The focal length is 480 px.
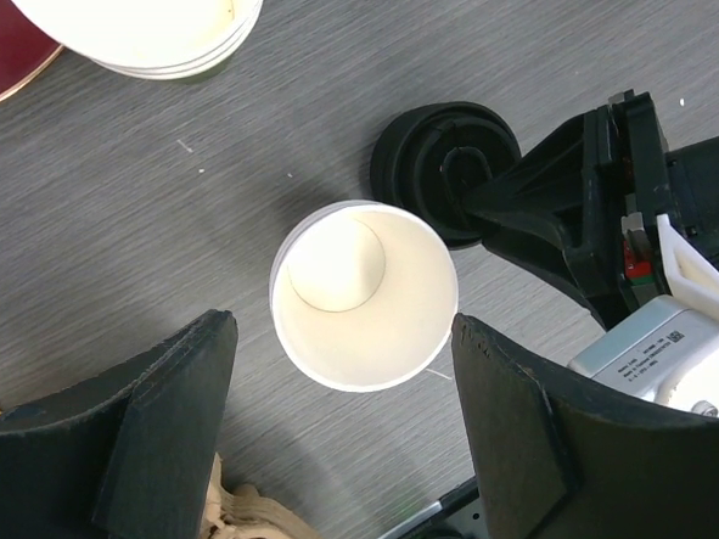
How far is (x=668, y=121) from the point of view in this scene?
14.49 inches

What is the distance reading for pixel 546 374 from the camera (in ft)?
0.312

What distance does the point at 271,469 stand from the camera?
356mm

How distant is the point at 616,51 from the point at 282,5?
241 mm

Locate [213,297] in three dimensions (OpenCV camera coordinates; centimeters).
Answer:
(-9.8, 1.9, 31.9)

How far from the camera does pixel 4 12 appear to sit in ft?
0.836

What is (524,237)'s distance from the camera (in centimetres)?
26.0

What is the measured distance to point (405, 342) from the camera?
24.4cm

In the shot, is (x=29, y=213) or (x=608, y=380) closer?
(x=608, y=380)

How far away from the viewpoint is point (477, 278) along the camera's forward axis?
1.180 feet

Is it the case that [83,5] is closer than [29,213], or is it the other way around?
[83,5]

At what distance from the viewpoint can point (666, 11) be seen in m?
0.348

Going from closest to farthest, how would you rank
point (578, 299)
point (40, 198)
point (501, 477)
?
point (501, 477), point (578, 299), point (40, 198)

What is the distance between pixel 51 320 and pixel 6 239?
0.056 meters

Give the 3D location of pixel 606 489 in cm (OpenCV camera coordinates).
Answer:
(3.3, 2.9, 6.3)

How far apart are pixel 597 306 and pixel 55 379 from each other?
0.321m

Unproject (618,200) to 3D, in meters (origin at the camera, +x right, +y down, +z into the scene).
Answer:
(0.104, -0.028, 0.191)

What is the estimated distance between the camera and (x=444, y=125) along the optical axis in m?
0.271

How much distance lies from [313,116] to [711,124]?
12.49 inches

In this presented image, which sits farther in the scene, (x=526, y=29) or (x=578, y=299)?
(x=526, y=29)

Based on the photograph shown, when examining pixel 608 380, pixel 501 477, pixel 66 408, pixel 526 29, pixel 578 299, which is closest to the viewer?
pixel 66 408

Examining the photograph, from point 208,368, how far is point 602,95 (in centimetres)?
35.2

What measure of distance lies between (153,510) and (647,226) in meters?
0.163
